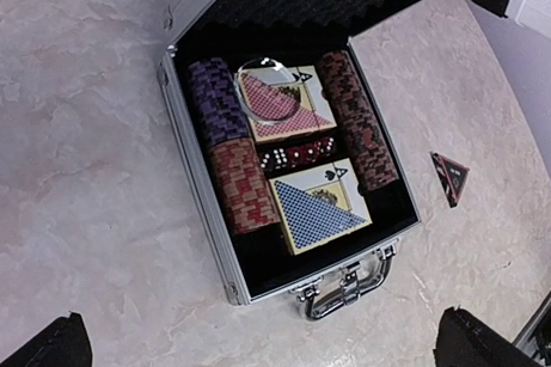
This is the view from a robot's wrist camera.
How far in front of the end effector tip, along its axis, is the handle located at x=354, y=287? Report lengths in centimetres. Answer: Along the gripper's pointing direction, the handle located at x=354, y=287 lies ahead of the fingertips by 18.9 centimetres.
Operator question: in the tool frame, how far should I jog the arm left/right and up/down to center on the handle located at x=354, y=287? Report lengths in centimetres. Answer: The in-plane displacement from the gripper axis to the handle located at x=354, y=287 amounts to 8.6 centimetres to the right and 18.6 centimetres down.
